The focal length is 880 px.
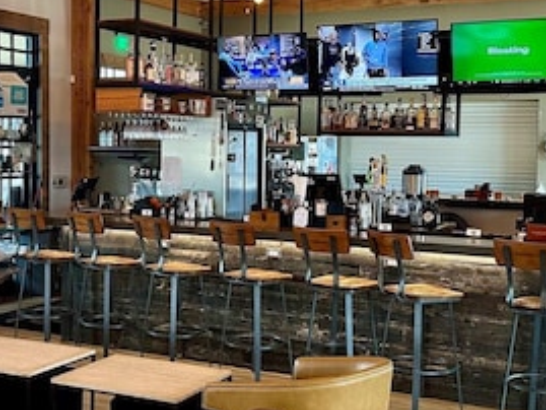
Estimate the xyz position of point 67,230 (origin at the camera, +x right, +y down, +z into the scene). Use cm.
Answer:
(-180, 22, 756)

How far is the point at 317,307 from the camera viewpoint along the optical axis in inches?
252

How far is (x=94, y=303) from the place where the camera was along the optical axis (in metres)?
7.43

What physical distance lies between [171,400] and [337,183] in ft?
17.7

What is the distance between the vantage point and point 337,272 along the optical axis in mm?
5838

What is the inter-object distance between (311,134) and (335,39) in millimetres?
5674

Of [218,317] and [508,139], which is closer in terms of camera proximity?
[218,317]

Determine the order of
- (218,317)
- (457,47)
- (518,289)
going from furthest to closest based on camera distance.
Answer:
(457,47) > (218,317) > (518,289)

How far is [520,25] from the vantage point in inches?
310

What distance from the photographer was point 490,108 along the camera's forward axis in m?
13.6

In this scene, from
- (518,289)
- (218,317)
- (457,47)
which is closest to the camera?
(518,289)

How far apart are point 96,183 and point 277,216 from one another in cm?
316

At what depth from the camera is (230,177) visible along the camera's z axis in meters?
10.4

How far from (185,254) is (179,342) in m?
0.69

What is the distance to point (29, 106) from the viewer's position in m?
9.39

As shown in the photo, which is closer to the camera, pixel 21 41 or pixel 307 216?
pixel 307 216

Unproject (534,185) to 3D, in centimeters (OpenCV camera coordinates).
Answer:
(382, -29, 1339)

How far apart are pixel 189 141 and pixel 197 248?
309 centimetres

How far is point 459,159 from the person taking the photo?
13.9 m

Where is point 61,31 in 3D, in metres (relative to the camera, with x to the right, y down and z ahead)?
(-2.40, -1.97, 9.74)

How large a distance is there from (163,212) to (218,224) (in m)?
1.63

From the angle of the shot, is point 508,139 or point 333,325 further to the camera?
point 508,139

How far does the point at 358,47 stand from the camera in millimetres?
8511
